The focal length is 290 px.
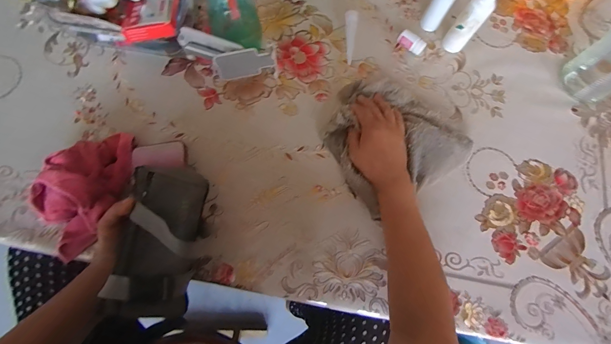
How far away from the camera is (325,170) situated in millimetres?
463

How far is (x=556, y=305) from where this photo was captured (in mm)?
424

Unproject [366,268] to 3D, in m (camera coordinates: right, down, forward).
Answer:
(0.089, 0.141, 0.425)

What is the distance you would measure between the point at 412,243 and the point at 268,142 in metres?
0.26

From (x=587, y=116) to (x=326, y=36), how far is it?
476mm

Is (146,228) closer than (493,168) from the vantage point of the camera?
Yes

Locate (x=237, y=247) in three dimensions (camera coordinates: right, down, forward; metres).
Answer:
(-0.101, 0.111, 0.428)

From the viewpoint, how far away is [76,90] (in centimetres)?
48.8

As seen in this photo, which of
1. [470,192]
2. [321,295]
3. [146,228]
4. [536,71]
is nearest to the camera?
[146,228]

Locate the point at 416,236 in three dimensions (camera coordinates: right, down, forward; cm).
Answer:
(13.9, 8.0, 36.3)

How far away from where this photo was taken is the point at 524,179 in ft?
1.54

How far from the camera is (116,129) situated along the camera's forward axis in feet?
1.53

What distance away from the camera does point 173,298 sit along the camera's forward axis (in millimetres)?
341

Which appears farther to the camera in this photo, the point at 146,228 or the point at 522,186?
the point at 522,186

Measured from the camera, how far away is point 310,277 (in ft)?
1.37

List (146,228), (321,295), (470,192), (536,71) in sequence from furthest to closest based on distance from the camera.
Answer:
(536,71), (470,192), (321,295), (146,228)

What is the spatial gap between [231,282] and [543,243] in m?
0.47

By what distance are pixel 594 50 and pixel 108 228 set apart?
769mm

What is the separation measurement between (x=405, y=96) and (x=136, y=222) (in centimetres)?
44.0

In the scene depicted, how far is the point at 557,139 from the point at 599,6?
31.7 cm

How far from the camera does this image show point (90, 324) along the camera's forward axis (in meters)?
0.38

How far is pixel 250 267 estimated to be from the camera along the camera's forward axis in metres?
0.42

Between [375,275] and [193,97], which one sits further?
[193,97]
